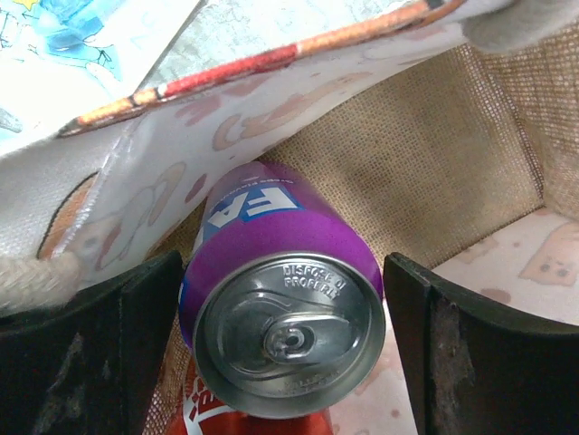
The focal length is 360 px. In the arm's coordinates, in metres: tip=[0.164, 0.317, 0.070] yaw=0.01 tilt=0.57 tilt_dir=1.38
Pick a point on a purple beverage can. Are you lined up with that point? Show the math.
Purple beverage can: at (285, 290)
Where the gripper would land: (288, 255)
Gap right in the image ≈ -0.007 m
Gap up in the image ≈ 0.015 m, ignoring height (the point only appears below the landing spot because of the viewpoint)
Image right, in the arm's axes = (cos(yaw), sin(yaw)) = (cos(0.01), sin(0.01)) = (1.000, 0.010)
Image up, in the arm's axes = (-sin(yaw), cos(yaw)) = (-0.010, 1.000)
Move = gap right × image right + gap up × image up = -0.007 × (1.000, 0.010) + 0.015 × (-0.010, 1.000) = (-0.007, 0.015) m
Goal = tip + move = (0.164, 0.317) + (-0.007, 0.015) = (0.157, 0.332) m
Distance to move = √((-0.007)² + 0.015²) = 0.017 m
Lined up (within 0.02 m)? 0.017 < 0.02, so yes
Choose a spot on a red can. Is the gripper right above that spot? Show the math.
Red can: at (226, 421)
Where the gripper would land: (288, 255)
Gap right in the image ≈ -0.025 m
Gap up in the image ≈ -0.038 m
Image right, in the arm's axes = (cos(yaw), sin(yaw)) = (cos(0.01), sin(0.01)) = (1.000, 0.010)
Image up, in the arm's axes = (-sin(yaw), cos(yaw)) = (-0.010, 1.000)
Move = gap right × image right + gap up × image up = -0.025 × (1.000, 0.010) + (-0.038) × (-0.010, 1.000) = (-0.025, -0.038) m
Goal = tip + move = (0.164, 0.317) + (-0.025, -0.038) = (0.139, 0.279) m
Distance to move = √((-0.025)² + (-0.038)²) = 0.045 m
Lined up (within 0.02 m)? 0.045 ≥ 0.02, so no
